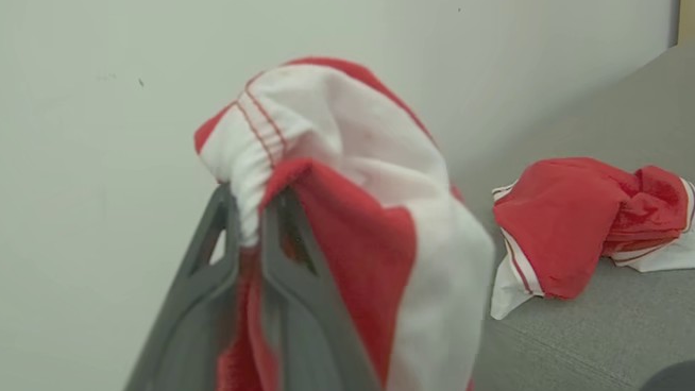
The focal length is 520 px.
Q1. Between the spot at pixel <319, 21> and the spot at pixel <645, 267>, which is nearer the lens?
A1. Going with the spot at pixel <645, 267>.

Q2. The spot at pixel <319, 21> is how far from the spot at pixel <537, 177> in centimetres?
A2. They're about 33.5 cm apart.

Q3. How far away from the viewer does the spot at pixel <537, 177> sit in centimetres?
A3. Looks like 57.5 cm.

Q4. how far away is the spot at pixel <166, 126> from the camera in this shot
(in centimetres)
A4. It's roughly 57.3 cm from the lens.

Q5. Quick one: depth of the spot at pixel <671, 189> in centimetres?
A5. 54.0 cm.

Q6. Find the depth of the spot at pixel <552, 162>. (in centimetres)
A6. Roughly 58.3 cm from the viewpoint.

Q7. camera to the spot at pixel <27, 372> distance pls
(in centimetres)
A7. The camera is 52.0 cm from the spot at pixel <27, 372>.

